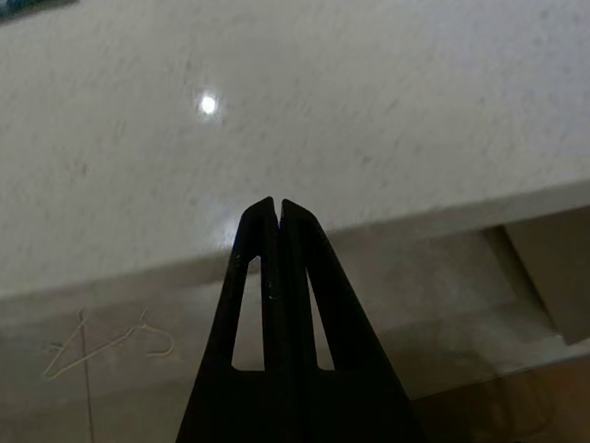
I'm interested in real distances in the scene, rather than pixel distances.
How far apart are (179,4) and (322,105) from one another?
0.12 meters

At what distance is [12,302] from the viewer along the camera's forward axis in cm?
21.1

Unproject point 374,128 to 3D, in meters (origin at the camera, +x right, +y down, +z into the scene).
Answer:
(0.043, -0.051, 0.284)

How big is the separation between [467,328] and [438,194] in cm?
90.4

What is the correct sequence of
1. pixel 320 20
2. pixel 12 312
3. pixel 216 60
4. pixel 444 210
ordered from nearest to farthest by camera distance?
1. pixel 12 312
2. pixel 444 210
3. pixel 216 60
4. pixel 320 20

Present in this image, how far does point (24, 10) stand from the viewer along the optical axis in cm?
29.7

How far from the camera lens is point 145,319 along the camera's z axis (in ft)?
3.34

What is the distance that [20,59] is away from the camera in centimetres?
27.9

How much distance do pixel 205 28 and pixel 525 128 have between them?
19.7 centimetres

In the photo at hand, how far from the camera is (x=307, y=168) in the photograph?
0.27 metres

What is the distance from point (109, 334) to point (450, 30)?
0.90 m

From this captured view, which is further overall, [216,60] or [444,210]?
[216,60]

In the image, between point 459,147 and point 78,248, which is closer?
point 78,248

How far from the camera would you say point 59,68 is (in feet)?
0.91

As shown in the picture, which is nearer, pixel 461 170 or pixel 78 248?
pixel 78 248

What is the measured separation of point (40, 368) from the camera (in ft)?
3.13

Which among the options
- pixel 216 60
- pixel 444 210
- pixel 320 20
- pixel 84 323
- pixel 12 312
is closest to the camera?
pixel 12 312

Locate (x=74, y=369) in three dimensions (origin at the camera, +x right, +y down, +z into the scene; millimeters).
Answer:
(-450, 303, 959)

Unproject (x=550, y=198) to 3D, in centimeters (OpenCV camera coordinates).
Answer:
(13.5, -1.2, 28.2)

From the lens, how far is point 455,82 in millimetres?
308

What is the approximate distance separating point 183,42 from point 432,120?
0.15 metres

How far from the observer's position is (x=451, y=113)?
296mm

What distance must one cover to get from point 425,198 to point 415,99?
6.8cm
